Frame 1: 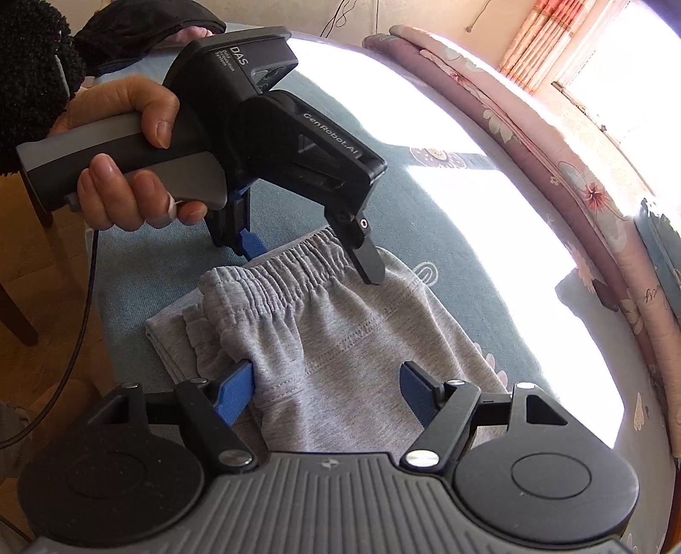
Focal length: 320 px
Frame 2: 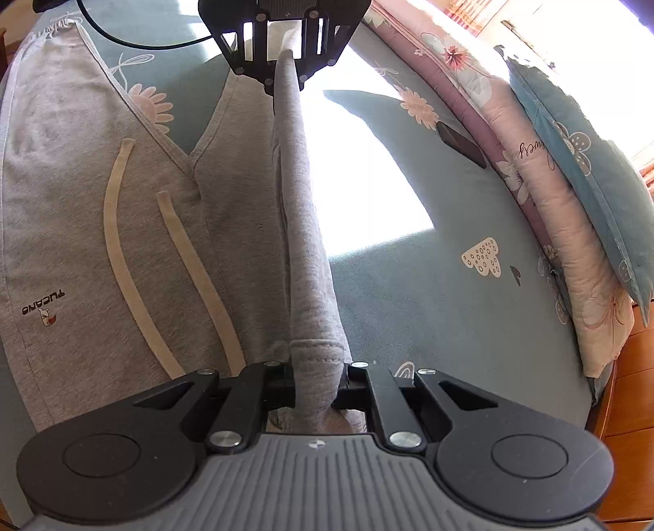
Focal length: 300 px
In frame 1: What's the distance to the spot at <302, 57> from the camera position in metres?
around 0.650 meters
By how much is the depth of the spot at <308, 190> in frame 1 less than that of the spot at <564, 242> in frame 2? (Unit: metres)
0.379 meters
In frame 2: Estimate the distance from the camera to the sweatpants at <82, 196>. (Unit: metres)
around 0.241 meters
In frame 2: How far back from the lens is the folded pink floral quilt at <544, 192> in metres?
around 0.543 meters
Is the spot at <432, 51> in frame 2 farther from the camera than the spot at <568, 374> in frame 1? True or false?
true
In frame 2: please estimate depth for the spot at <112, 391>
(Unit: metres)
around 0.196 meters
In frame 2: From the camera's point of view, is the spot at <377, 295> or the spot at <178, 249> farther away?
the spot at <377, 295>
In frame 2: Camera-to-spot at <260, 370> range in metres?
around 0.097 meters
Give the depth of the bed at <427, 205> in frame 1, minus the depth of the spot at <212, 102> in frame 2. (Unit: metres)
0.084 meters
